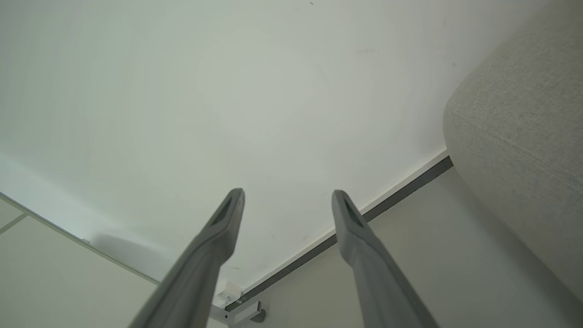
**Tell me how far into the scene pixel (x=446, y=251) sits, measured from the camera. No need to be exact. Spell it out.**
fifty-three centimetres

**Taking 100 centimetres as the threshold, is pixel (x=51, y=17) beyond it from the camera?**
no

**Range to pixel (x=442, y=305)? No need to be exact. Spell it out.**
forty-seven centimetres

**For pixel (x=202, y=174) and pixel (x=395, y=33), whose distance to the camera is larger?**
pixel (x=202, y=174)

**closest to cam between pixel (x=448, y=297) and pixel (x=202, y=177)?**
pixel (x=448, y=297)

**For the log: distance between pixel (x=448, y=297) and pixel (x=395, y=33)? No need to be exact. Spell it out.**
fifty-nine centimetres

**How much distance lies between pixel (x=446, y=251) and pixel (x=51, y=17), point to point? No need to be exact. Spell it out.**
one hundred eleven centimetres

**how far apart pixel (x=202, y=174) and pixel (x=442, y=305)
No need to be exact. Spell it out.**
seventy-three centimetres

